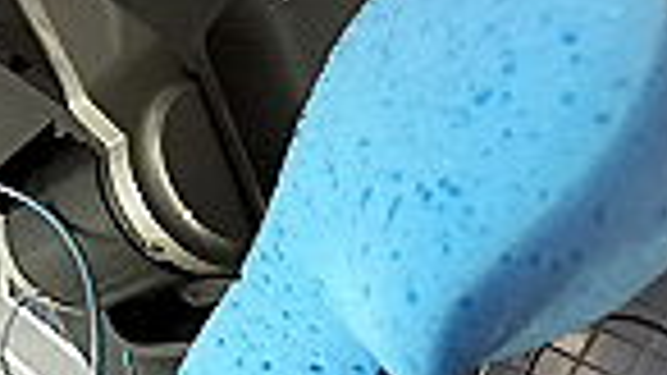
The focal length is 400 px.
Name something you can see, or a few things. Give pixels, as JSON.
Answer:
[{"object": "sponge", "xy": [481, 189]}]

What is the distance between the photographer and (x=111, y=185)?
20.5 cm

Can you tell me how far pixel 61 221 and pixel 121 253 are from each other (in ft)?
0.139

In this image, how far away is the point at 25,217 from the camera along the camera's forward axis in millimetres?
252

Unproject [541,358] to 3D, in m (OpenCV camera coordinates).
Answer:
(0.264, 0.217, 0.491)

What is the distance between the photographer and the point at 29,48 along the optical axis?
191 millimetres

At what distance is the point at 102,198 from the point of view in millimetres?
211

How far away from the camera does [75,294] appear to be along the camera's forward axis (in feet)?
0.886

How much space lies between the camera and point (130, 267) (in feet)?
0.759

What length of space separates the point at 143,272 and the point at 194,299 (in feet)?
0.483

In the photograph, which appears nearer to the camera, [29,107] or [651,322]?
[29,107]

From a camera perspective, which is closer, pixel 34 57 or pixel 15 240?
pixel 34 57

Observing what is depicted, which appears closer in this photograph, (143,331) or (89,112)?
(89,112)

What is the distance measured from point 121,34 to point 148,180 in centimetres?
7.6

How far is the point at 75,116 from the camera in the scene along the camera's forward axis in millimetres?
199

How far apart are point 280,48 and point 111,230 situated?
0.145m

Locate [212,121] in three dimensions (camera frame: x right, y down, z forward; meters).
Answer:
(-0.071, -0.039, 0.238)

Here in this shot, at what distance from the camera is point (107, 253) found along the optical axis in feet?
0.747
